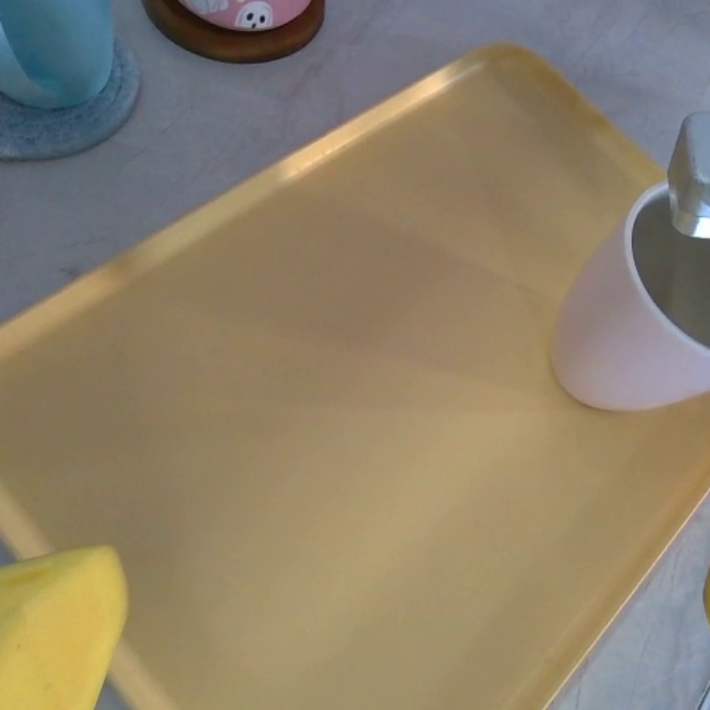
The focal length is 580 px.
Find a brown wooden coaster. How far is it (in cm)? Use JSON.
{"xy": [193, 33], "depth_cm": 32.6}
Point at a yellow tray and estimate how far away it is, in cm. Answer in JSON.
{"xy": [298, 403], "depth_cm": 27.0}
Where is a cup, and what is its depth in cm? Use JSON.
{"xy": [663, 329], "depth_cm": 20.9}
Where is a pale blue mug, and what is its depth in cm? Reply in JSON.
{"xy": [42, 51], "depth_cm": 25.5}
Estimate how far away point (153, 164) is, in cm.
30.2
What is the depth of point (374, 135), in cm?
33.3
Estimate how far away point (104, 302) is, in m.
0.27
